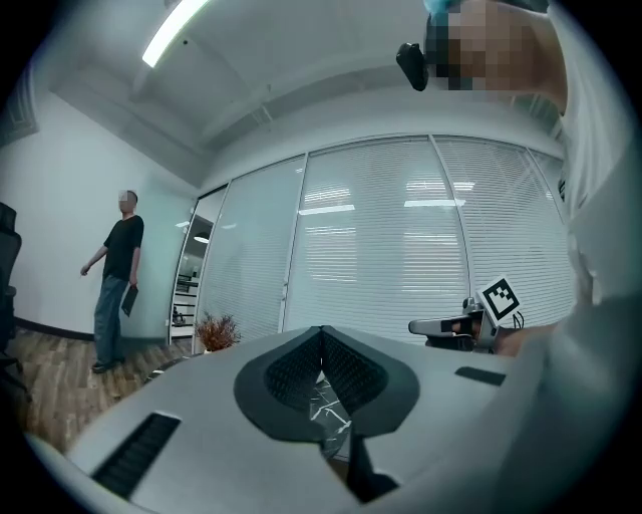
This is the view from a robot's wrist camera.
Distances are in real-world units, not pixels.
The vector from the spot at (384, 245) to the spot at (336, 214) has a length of 37.8 cm.
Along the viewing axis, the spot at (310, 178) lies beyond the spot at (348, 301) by 34.7 cm.
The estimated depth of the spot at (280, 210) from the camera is 118.5 cm.
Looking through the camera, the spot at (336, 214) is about 99.8 cm away.
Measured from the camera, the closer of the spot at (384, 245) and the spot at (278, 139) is the spot at (384, 245).
